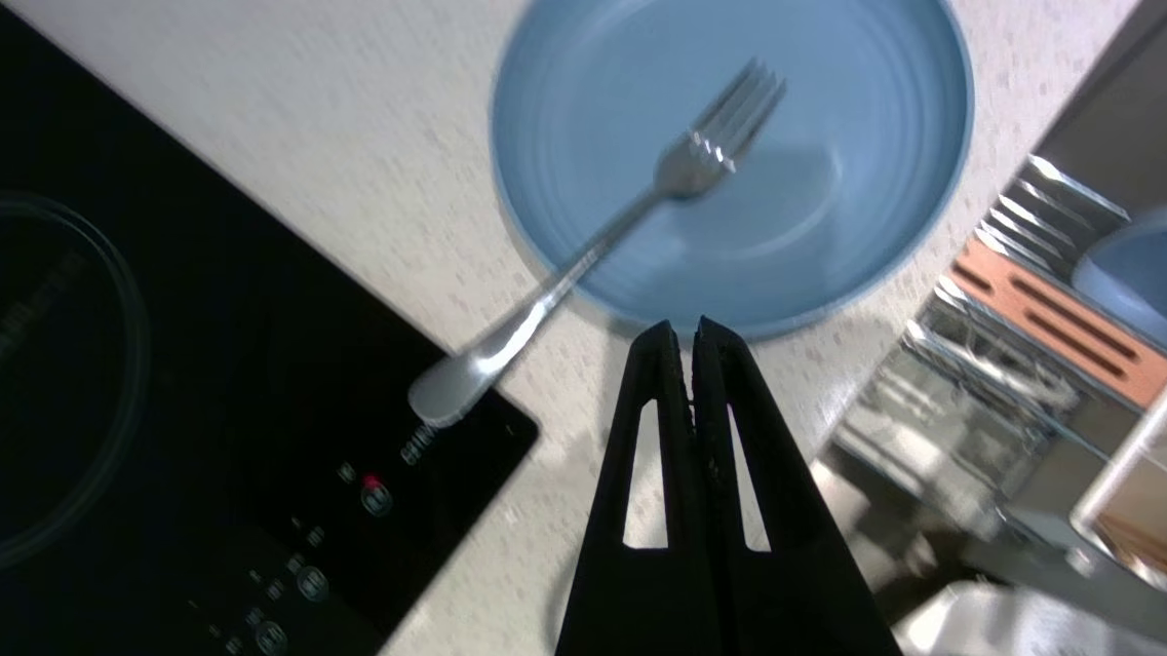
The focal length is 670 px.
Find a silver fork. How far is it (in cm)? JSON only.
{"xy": [621, 231], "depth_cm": 28.4}
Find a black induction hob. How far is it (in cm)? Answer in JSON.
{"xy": [169, 431], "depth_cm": 31.0}
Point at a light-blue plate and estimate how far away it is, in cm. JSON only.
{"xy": [812, 179], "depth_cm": 28.6}
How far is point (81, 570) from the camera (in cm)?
30.7
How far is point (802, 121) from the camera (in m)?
0.289
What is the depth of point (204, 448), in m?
0.307
